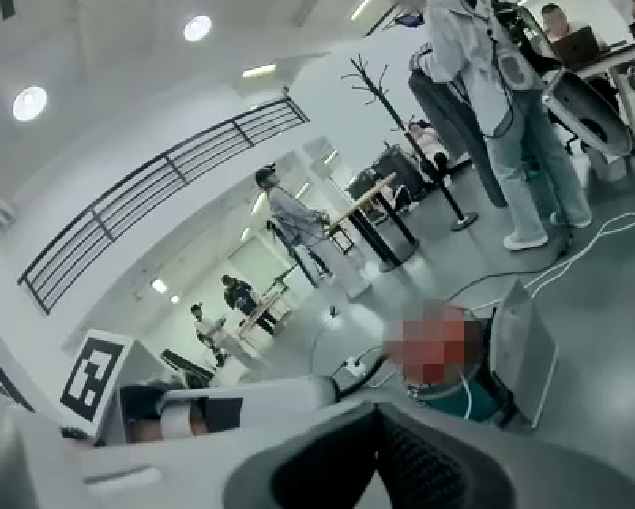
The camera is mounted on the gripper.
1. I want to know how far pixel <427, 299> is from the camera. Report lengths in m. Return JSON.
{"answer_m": 1.45}
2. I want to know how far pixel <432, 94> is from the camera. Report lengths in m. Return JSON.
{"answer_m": 1.05}
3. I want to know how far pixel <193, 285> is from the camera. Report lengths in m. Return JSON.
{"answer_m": 5.20}
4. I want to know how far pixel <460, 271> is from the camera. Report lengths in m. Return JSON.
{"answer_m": 1.41}
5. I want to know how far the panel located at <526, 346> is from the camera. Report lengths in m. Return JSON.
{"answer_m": 0.42}
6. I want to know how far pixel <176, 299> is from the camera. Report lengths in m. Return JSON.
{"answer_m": 5.07}
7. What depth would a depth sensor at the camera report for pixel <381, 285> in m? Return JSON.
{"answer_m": 2.22}
